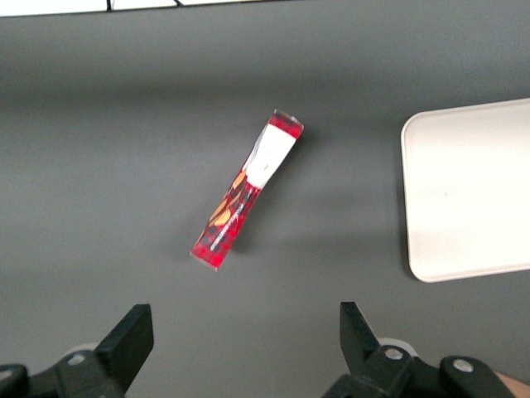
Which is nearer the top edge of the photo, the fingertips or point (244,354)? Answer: the fingertips
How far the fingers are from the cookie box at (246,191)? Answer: 233 millimeters
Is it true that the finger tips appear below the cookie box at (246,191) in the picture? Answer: yes
